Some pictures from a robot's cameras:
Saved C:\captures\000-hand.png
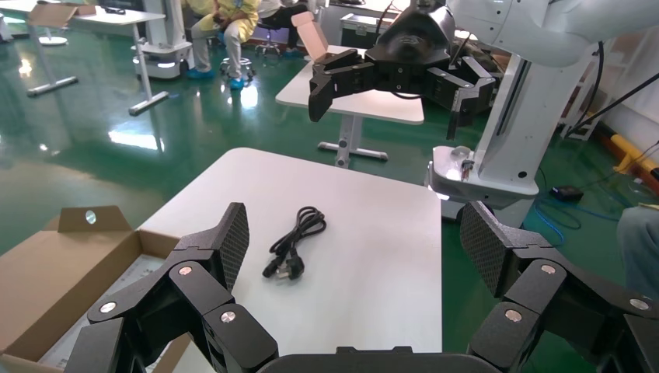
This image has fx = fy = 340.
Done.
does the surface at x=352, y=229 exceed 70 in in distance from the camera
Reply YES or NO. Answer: NO
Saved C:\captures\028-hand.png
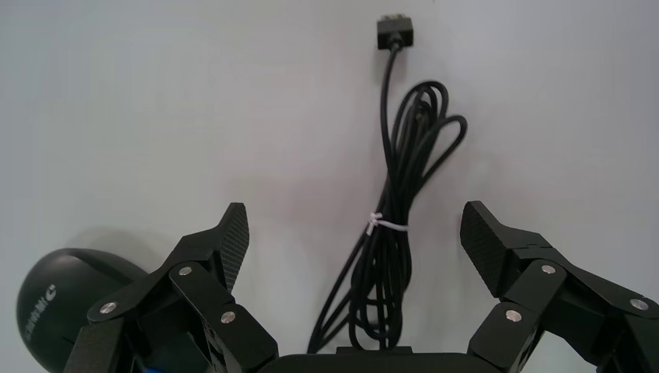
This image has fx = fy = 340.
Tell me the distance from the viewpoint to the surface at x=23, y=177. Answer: 8.9 in
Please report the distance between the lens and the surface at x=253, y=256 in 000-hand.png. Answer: 25.0 in
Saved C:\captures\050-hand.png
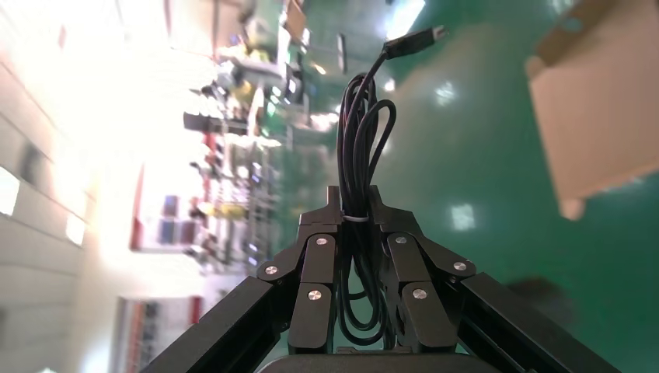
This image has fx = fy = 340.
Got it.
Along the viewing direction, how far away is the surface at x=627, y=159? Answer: 17.3 in
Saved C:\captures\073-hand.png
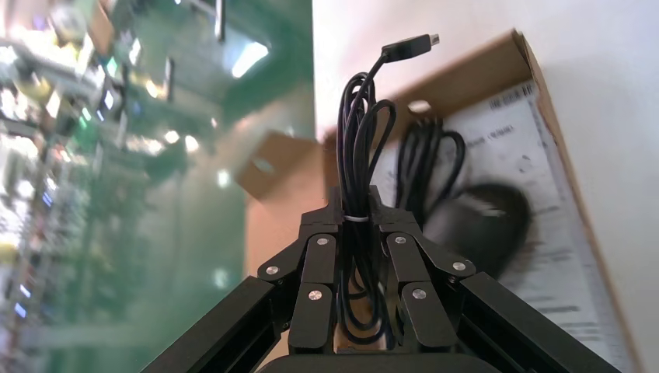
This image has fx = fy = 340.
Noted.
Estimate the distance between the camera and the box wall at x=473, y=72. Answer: 10.5 in
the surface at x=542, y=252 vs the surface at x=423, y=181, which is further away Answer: the surface at x=423, y=181
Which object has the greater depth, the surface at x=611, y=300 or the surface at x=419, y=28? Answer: the surface at x=419, y=28
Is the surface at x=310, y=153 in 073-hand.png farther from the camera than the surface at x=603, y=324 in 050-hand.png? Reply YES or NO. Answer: NO
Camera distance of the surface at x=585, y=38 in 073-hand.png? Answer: 9.6 in
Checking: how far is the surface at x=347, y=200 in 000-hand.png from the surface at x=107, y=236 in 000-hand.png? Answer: 19.1 in
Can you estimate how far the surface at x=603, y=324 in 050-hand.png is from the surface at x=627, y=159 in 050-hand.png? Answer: 9.4 in
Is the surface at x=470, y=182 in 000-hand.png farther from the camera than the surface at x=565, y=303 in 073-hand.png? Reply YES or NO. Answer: YES
